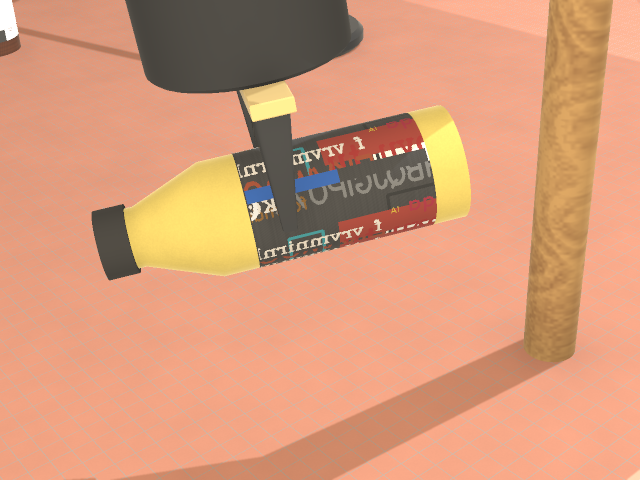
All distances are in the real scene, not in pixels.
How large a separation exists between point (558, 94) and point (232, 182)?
16.4cm

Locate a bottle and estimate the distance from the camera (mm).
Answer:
(331,200), 380 mm

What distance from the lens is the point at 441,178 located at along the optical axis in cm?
38.6

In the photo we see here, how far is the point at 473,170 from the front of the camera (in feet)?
2.373

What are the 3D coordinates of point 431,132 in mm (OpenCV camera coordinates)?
(46, -44, 388)

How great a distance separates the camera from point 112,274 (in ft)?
1.271

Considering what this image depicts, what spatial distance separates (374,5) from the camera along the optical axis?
1.143m

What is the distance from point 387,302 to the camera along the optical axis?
567 millimetres

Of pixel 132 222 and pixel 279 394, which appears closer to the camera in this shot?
pixel 132 222

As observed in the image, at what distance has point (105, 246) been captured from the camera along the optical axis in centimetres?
38.0

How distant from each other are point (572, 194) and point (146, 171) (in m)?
0.391

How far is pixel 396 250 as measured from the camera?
621 millimetres

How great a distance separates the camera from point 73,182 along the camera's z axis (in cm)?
73.6

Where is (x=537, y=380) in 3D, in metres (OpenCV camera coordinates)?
(0.115, 0.074, 0.495)

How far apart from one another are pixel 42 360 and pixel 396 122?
0.261 m

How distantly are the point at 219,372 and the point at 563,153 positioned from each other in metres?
0.215

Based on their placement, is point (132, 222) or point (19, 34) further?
point (19, 34)

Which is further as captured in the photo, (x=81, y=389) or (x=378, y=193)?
(x=81, y=389)
